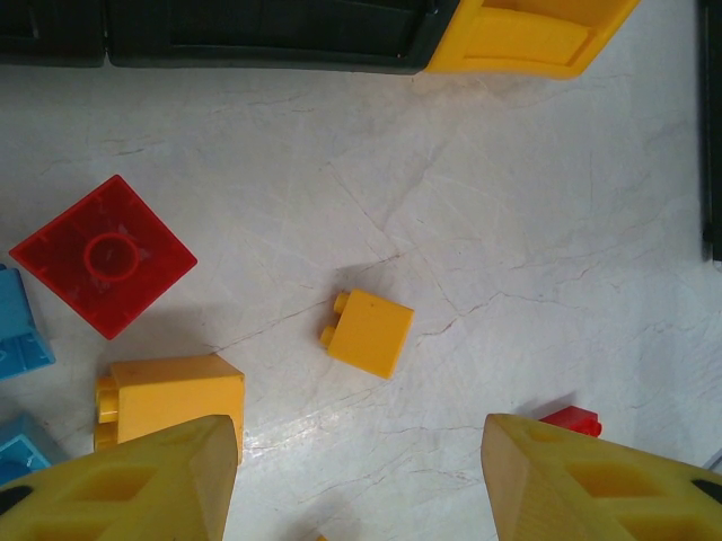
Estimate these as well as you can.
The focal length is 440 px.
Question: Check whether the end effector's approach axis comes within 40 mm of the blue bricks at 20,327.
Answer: no

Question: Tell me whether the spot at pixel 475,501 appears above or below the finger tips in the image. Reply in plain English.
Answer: The spot at pixel 475,501 appears below the finger tips in the image.

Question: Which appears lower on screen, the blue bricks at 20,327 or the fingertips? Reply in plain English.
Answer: The fingertips are lower in the picture.

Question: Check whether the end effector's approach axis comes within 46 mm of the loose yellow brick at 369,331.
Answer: yes

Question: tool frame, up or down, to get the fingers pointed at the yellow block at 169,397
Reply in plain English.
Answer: For pointing at the yellow block at 169,397, the required vertical shift in the gripper's frame is down.

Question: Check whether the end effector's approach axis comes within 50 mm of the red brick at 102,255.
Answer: no

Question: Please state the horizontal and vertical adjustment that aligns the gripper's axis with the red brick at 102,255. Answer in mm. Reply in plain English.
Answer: The in-plane displacement from the gripper axis to the red brick at 102,255 amounts to 68 mm to the left and 25 mm up.

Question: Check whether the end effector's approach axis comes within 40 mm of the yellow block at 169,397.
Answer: no

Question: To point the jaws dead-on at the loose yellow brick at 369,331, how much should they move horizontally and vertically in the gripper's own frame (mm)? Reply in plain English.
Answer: To center the loose yellow brick at 369,331 on the tool axis, the gripper moves 6 mm to the right and 34 mm down.

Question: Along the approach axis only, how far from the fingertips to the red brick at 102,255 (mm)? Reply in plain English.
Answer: Projected onto the approach axis, the distance from the fingertips to the red brick at 102,255 comes to 40 mm.

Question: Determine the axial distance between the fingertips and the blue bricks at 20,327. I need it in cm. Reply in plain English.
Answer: Moving straight along its axis, the tool tip reaches the level of the blue bricks at 20,327 after 2.6 cm.

